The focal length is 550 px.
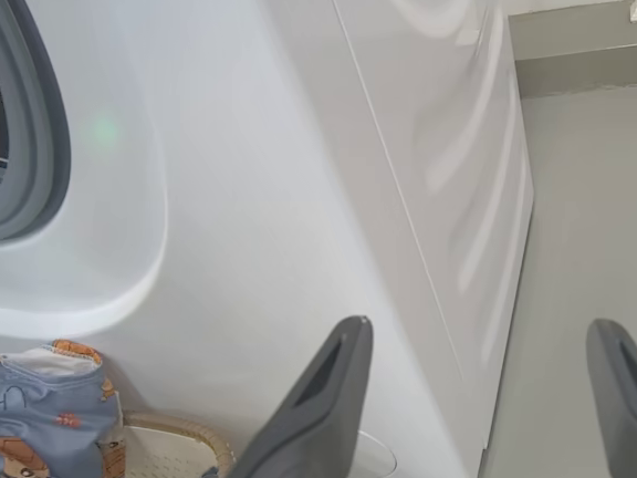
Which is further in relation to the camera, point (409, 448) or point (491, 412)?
point (491, 412)

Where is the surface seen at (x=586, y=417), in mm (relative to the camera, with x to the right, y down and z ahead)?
(233, 160, 445)

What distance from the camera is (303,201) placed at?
0.887ft

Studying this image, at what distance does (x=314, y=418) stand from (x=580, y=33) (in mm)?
1008

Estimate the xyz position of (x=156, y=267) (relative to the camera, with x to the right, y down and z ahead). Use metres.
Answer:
(-0.091, 0.017, 0.355)

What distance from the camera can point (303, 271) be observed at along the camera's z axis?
1.000ft

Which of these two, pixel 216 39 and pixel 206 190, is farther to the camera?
pixel 206 190

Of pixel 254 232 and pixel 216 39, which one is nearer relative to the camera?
pixel 216 39

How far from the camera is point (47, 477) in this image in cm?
41.8

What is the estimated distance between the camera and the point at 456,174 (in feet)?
1.29

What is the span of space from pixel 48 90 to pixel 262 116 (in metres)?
0.13

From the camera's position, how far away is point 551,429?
450 mm

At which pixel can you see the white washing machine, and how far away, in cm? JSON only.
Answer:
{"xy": [285, 124], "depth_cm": 24.4}

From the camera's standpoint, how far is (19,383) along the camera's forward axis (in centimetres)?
42.8

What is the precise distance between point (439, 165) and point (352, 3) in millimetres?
131

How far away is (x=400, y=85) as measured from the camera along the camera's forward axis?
308mm

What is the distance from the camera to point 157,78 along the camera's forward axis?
0.841ft

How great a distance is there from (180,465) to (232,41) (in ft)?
1.25
